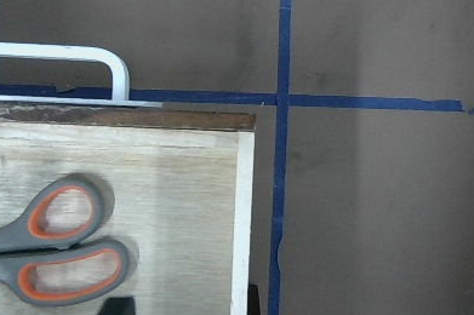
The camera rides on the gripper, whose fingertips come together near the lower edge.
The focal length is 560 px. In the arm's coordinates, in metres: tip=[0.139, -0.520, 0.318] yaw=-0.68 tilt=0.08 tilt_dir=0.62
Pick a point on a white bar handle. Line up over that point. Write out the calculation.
White bar handle: at (102, 58)
Spot straight below the gripper: (270, 160)
Gap right in the image ≈ -0.102 m
Gap up in the image ≈ 0.081 m
Image right, in the arm's axes = (cos(yaw), sin(yaw)) = (cos(-0.68), sin(-0.68)) = (0.778, -0.629)
Image up, in the arm's axes = (-sin(yaw), cos(yaw)) = (0.629, 0.778)
Move = gap right × image right + gap up × image up = -0.102 × (0.778, -0.629) + 0.081 × (0.629, 0.778) = (-0.028, 0.127) m
New position = tip + move = (0.139, -0.520) + (-0.028, 0.127) = (0.111, -0.393) m
Length of the move = √((-0.028)² + 0.127²) = 0.130 m
Lined up to begin with (within 0.02 m)? 0.130 ≥ 0.02, so no
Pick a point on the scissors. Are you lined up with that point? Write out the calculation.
Scissors: at (67, 212)
Spot straight below the gripper: (270, 160)
Gap right in the image ≈ -0.134 m
Gap up in the image ≈ -0.016 m
Image right, in the arm's axes = (cos(yaw), sin(yaw)) = (cos(-0.68), sin(-0.68)) = (0.778, -0.629)
Image up, in the arm's axes = (-sin(yaw), cos(yaw)) = (0.629, 0.778)
Move = gap right × image right + gap up × image up = -0.134 × (0.778, -0.629) + (-0.016) × (0.629, 0.778) = (-0.114, 0.072) m
New position = tip + move = (0.139, -0.520) + (-0.114, 0.072) = (0.025, -0.448) m
Length of the move = √((-0.114)² + 0.072²) = 0.135 m
Lined up (within 0.02 m)? 0.135 ≥ 0.02, so no
